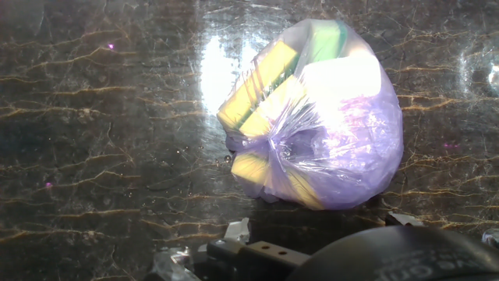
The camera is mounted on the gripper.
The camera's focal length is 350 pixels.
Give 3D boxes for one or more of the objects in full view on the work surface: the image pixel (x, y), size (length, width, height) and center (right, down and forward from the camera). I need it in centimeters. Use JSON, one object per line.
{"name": "purple plastic bag", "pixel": [316, 122], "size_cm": [17.5, 15.5, 12.2], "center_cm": [5.2, -2.1, 36.2]}

